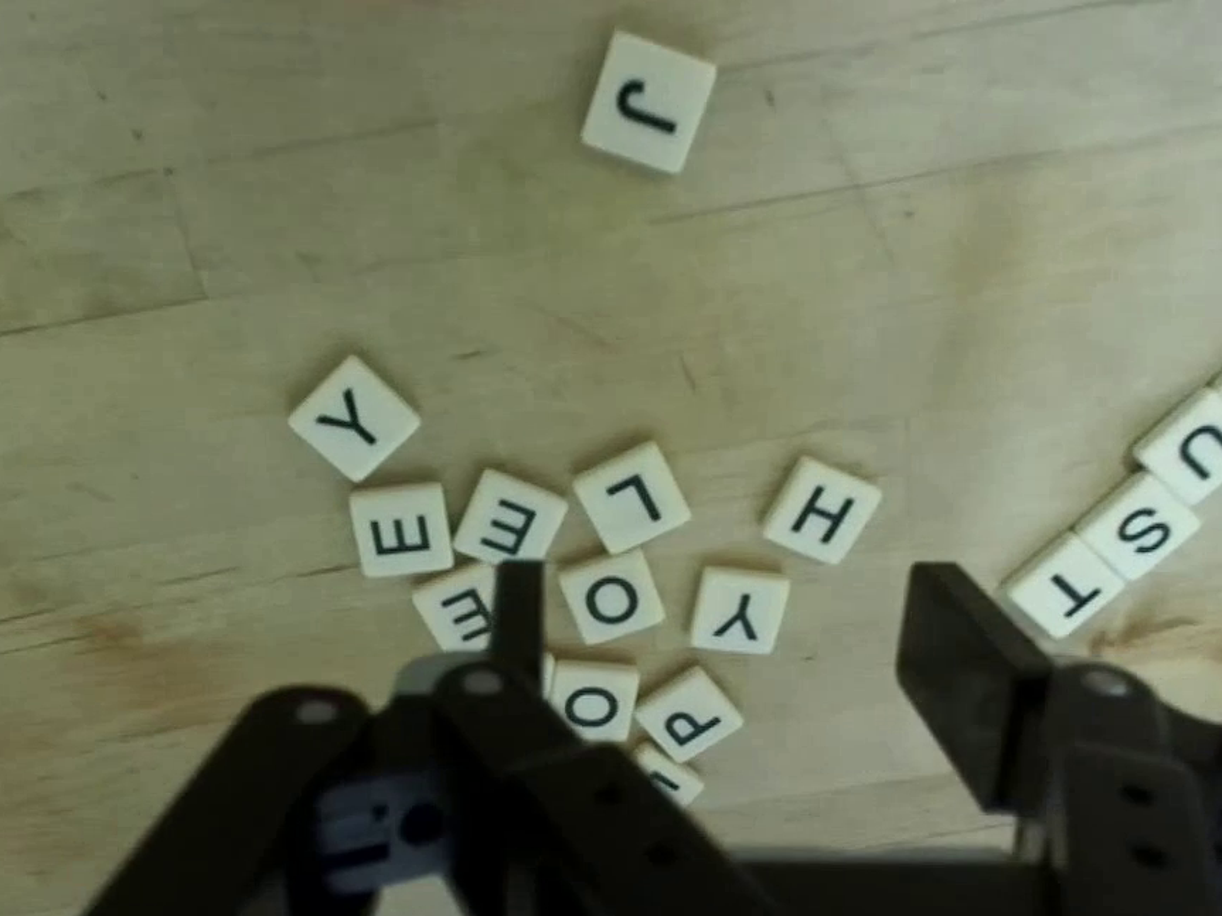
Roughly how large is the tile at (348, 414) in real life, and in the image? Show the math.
Real size ≈ 1.9 cm
Opposite edges: (319, 385), (389, 455)
Size in pixels = √((389 - 319)² + (455 - 385)²) = 99 px
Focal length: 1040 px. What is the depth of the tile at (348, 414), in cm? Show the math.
Depth = focal length · real size / size in pixels = 1040 · 1.9 / 99 = 20.0 cm
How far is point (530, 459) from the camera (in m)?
0.210
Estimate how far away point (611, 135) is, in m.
0.182
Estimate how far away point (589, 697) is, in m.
0.230
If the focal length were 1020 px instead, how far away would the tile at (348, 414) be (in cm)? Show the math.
Depth = focal length · real size / size in pixels = 1020 · 1.9 / 99 = 19.6 cm
